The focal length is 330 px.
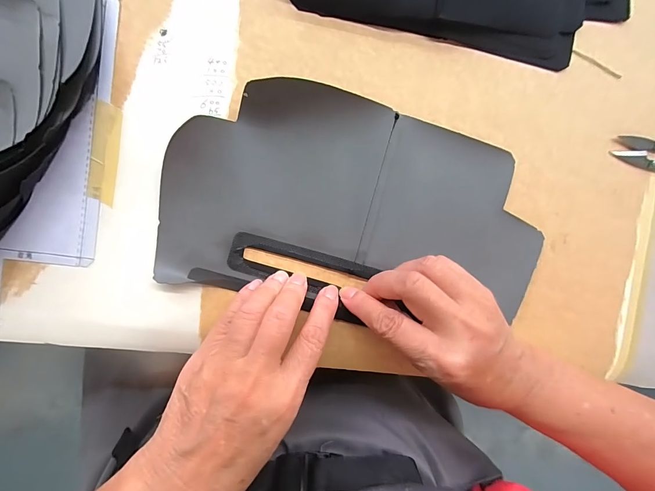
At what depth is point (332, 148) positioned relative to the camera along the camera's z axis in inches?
9.65

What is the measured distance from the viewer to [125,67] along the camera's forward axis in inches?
8.96

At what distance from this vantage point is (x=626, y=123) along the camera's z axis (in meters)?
0.28

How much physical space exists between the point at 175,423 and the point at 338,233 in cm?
16.1

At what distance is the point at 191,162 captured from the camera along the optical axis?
9.00 inches

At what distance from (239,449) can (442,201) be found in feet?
0.73

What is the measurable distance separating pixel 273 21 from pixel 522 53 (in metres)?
0.20

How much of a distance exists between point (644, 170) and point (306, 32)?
305mm

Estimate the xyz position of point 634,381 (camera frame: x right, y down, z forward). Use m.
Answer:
(0.279, 0.123, 0.298)

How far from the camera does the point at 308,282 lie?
250mm

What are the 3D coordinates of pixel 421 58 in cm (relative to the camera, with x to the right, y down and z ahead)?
(7.3, -14.4, 25.2)

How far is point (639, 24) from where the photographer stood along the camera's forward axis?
27.1 cm

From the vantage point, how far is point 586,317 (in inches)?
11.19

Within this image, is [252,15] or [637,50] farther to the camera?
[637,50]

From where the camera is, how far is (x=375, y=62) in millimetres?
250

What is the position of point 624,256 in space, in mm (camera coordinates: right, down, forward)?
(259, 10, 286)

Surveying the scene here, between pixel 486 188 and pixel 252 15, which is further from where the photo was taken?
pixel 486 188

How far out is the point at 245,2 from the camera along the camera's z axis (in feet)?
0.77

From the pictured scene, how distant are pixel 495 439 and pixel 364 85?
541 millimetres

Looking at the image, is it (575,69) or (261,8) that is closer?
(261,8)

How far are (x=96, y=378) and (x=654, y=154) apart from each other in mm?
595
